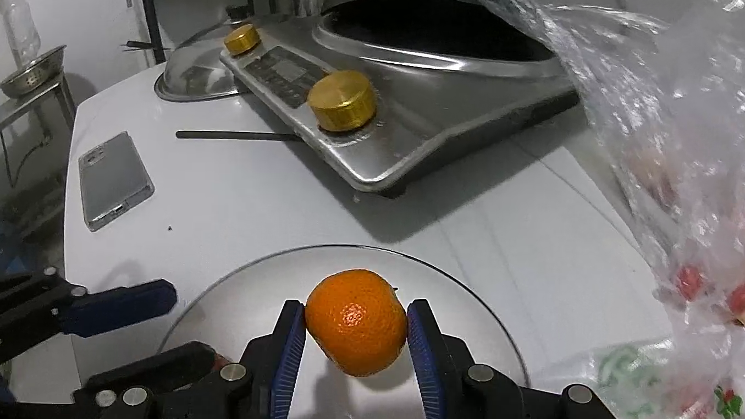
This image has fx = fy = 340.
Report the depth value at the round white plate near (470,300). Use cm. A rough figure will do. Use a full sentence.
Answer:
The camera sees the round white plate near (470,300) at a depth of 16 cm.
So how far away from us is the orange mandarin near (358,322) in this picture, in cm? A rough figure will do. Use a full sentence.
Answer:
In camera coordinates, the orange mandarin near (358,322) has a depth of 11 cm.
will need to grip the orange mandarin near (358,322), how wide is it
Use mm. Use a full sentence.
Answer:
The orange mandarin near (358,322) measures 33 mm across.
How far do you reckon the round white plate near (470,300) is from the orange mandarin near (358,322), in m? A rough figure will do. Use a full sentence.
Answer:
The actual distance between the round white plate near (470,300) and the orange mandarin near (358,322) is close to 0.08 m.
